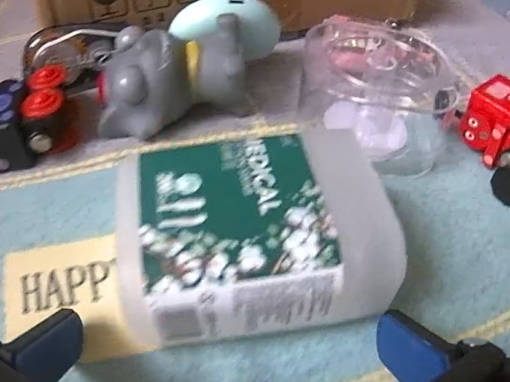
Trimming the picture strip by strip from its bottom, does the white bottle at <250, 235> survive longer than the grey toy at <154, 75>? No.
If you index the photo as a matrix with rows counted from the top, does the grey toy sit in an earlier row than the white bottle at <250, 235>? Yes.
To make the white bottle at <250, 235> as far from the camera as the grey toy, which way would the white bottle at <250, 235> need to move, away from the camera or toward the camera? Away from the camera.
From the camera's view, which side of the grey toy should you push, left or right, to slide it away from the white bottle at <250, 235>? Right.
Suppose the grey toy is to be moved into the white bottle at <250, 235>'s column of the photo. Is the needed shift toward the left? No.
